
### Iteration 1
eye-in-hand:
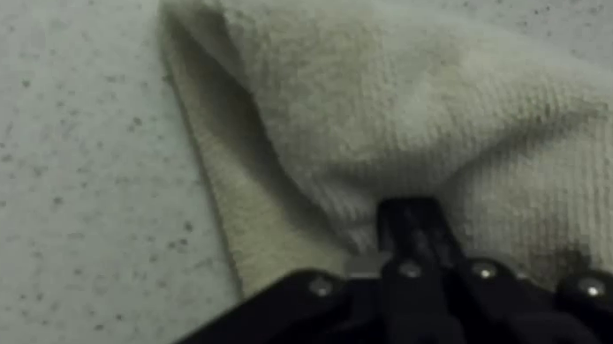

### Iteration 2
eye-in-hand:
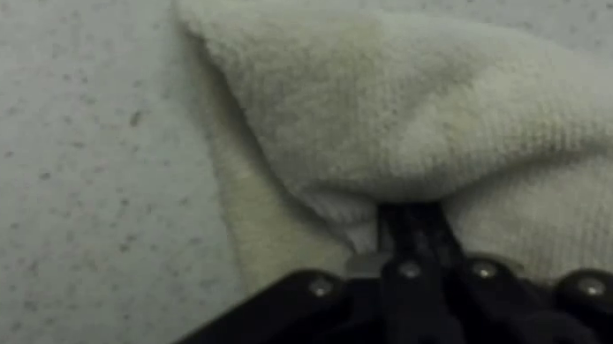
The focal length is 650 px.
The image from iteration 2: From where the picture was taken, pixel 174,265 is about 17.9 cm away.
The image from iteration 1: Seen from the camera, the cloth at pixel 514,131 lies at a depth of 14.7 cm.
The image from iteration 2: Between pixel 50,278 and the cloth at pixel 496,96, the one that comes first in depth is the cloth at pixel 496,96.
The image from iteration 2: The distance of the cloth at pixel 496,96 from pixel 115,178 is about 9.9 cm.
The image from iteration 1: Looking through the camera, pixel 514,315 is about 10.8 cm away.
